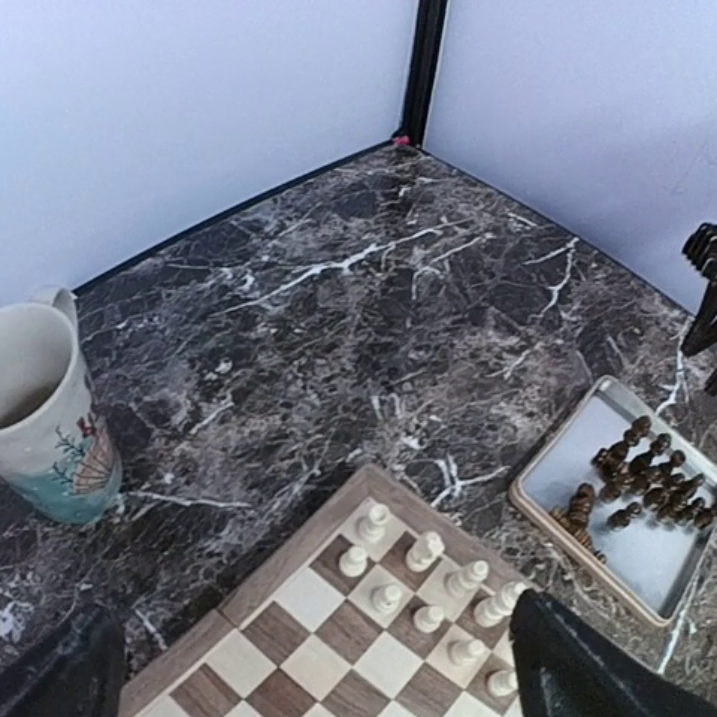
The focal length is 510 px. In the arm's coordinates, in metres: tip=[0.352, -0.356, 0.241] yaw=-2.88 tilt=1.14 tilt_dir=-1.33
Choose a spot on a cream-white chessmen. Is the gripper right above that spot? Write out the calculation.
Cream-white chessmen: at (427, 548)
Spot straight below the gripper: (297, 697)
Offset right in the image ≈ 0.072 m
Offset up in the image ≈ 0.078 m
Image right, in the arm's axes = (cos(yaw), sin(yaw)) = (cos(-2.88), sin(-2.88)) = (-0.966, -0.259)
Image up, in the arm's axes = (-sin(yaw), cos(yaw)) = (0.259, -0.966)
Move = offset right × image right + offset up × image up = 0.072 × (-0.966, -0.259) + 0.078 × (0.259, -0.966) = (-0.049, -0.094) m
New position = tip + move = (0.352, -0.356) + (-0.049, -0.094) = (0.303, -0.450) m
Distance to move = √((-0.049)² + (-0.094)²) = 0.106 m
Lined up (within 0.02 m)? 0.106 ≥ 0.02, so no
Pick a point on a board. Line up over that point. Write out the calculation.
Board: at (298, 646)
Spot straight below the gripper: (297, 697)
Offset right in the image ≈ 0.000 m
Offset up in the image ≈ 0.031 m
Image right, in the arm's axes = (cos(yaw), sin(yaw)) = (cos(-2.88), sin(-2.88)) = (-0.966, -0.259)
Image up, in the arm's axes = (-sin(yaw), cos(yaw)) = (0.259, -0.966)
Move = offset right × image right + offset up × image up = 0.000 × (-0.966, -0.259) + 0.031 × (0.259, -0.966) = (0.008, -0.030) m
New position = tip + move = (0.352, -0.356) + (0.008, -0.030) = (0.360, -0.386) m
Distance to move = √(0.008² + (-0.030)²) = 0.031 m
Lined up before moving (within 0.02 m)? 0.031 ≥ 0.02, so no
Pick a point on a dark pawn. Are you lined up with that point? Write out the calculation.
Dark pawn: at (620, 519)
Spot straight below the gripper: (297, 697)
Offset right in the image ≈ 0.247 m
Offset up in the image ≈ 0.107 m
Image right, in the arm's axes = (cos(yaw), sin(yaw)) = (cos(-2.88), sin(-2.88)) = (-0.966, -0.259)
Image up, in the arm's axes = (-sin(yaw), cos(yaw)) = (0.259, -0.966)
Move = offset right × image right + offset up × image up = 0.247 × (-0.966, -0.259) + 0.107 × (0.259, -0.966) = (-0.211, -0.167) m
New position = tip + move = (0.352, -0.356) + (-0.211, -0.167) = (0.141, -0.523) m
Distance to move = √((-0.211)² + (-0.167)²) = 0.269 m
Lined up (within 0.02 m)? 0.269 ≥ 0.02, so no
